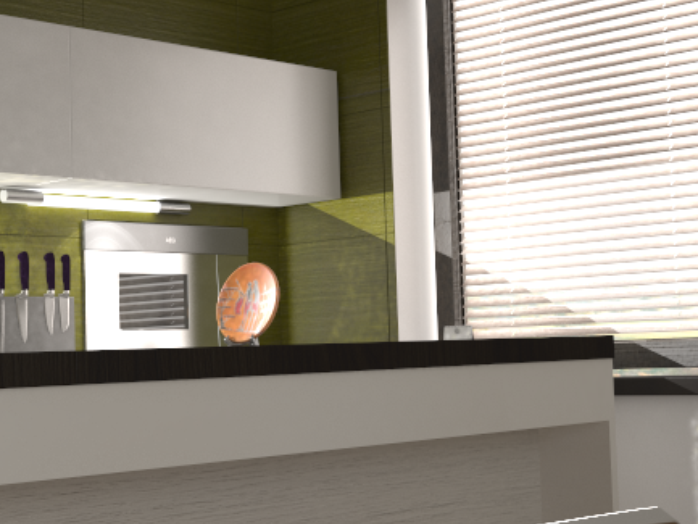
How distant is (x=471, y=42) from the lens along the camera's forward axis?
13187 mm

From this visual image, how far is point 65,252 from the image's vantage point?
4412 millimetres

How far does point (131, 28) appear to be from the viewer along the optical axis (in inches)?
183

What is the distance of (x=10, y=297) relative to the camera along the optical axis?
4.09 metres

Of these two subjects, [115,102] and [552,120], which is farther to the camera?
[552,120]

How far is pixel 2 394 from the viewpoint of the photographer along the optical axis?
216 cm

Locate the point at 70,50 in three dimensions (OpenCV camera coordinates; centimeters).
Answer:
(-78, -60, 407)

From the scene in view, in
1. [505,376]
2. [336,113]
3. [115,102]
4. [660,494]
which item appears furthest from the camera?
[336,113]

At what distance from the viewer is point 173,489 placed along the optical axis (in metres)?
2.63

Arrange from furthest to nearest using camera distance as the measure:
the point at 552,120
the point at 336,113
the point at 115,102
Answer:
the point at 336,113 → the point at 552,120 → the point at 115,102

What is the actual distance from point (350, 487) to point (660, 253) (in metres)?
1.60

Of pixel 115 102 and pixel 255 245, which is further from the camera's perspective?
pixel 255 245

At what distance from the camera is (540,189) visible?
446cm

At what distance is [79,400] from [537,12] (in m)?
2.65

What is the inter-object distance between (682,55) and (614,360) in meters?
9.73

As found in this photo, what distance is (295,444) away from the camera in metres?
2.57

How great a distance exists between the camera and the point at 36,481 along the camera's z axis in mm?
2427

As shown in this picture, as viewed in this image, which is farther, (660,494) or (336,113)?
(336,113)

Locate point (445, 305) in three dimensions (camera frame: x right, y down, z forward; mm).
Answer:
(319, 143, 4686)

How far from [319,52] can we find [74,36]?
1.07 m

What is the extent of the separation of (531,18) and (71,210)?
9426 millimetres

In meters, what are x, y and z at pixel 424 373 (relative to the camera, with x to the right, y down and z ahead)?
(0.15, 0.22, 2.83)

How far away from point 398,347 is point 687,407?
1384 mm
